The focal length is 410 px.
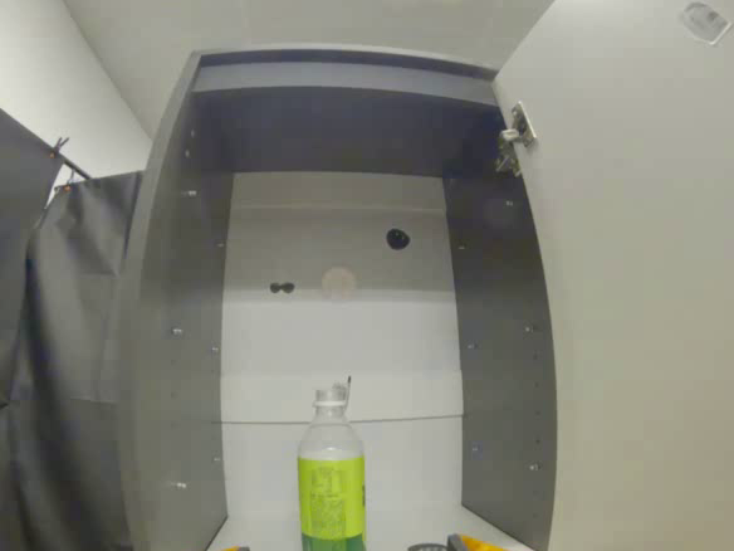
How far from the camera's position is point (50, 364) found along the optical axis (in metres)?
0.805

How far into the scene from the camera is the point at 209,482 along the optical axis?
416mm

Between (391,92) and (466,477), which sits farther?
(466,477)

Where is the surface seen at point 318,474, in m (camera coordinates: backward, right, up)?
(-0.316, -0.042, -0.201)

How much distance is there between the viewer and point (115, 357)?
0.873m

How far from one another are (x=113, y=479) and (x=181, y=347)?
691mm

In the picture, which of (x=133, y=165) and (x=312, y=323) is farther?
(x=133, y=165)

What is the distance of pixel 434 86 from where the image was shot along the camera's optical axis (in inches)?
18.08

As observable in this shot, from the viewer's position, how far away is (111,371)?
849mm

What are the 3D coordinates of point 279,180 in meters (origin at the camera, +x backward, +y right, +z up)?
(-0.679, -0.149, 0.193)

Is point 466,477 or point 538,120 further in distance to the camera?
point 466,477

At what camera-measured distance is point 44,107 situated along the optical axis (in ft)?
4.523

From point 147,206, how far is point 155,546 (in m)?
0.331

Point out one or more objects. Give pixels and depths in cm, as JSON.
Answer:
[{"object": "bottle", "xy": [332, 486], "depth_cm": 31.1}]

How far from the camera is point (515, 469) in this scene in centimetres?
39.0

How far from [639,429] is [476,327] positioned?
33.9cm

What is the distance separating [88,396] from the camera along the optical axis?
0.797m

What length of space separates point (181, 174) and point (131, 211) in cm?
93.8
